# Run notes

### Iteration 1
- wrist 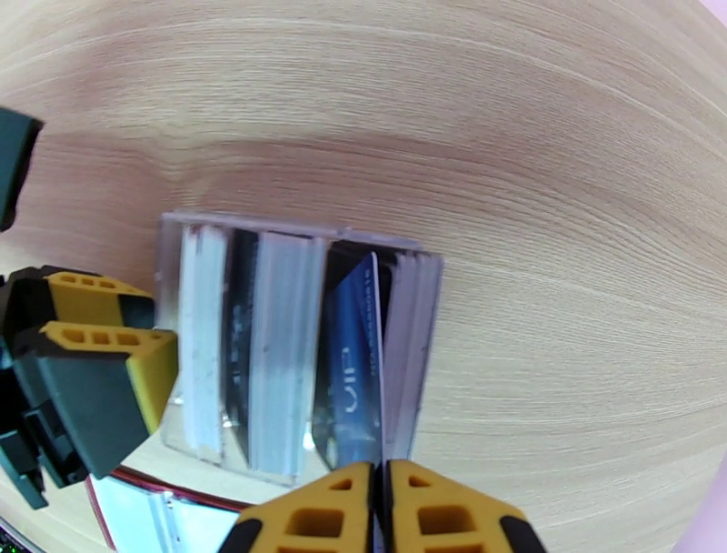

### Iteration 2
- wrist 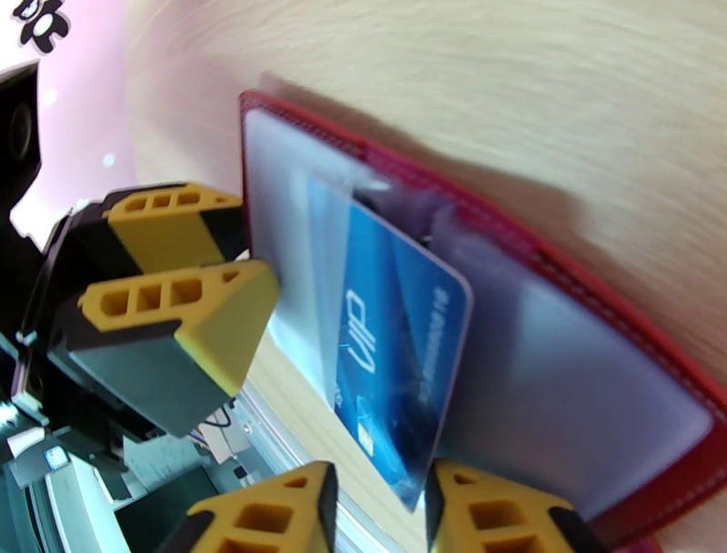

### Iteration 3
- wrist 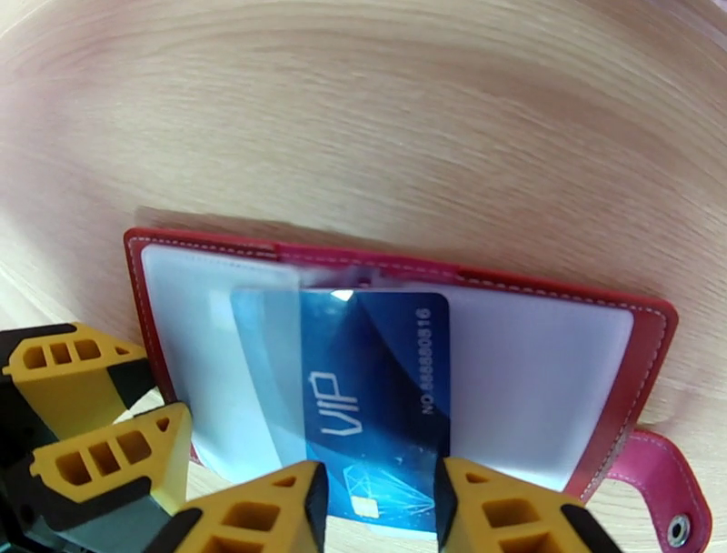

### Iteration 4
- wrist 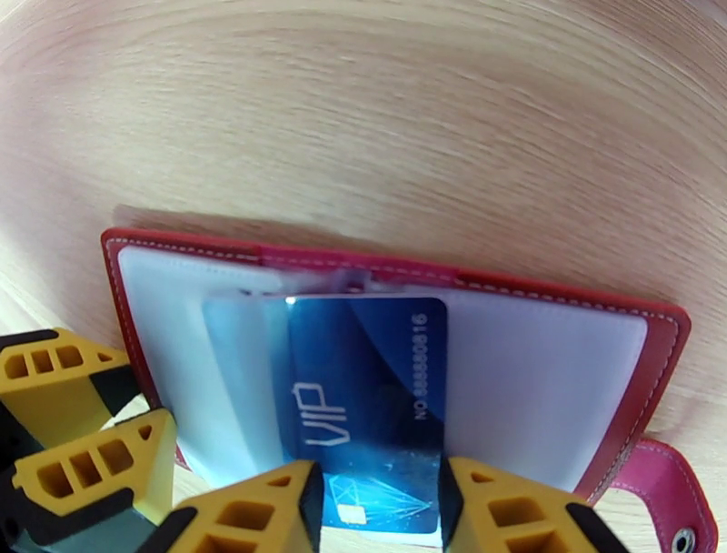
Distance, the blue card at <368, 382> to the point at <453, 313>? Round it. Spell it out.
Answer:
one inch
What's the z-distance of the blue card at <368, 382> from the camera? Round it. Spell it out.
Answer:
three inches
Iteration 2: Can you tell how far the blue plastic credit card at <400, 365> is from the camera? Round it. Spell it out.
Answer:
three inches
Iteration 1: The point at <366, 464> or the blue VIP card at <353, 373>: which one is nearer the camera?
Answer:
the point at <366, 464>
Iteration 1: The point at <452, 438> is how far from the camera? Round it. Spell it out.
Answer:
eight inches
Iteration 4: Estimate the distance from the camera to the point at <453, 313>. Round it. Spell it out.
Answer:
three inches
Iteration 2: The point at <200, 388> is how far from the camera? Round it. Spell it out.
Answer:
four inches
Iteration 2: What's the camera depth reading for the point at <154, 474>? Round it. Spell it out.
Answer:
one hundred ten inches
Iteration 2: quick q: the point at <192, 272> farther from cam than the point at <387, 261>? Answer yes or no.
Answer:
yes
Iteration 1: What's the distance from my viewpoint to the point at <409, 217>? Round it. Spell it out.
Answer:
seven inches
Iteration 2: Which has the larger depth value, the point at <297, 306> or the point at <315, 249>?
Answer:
the point at <297, 306>
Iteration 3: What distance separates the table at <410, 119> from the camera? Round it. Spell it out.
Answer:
three inches
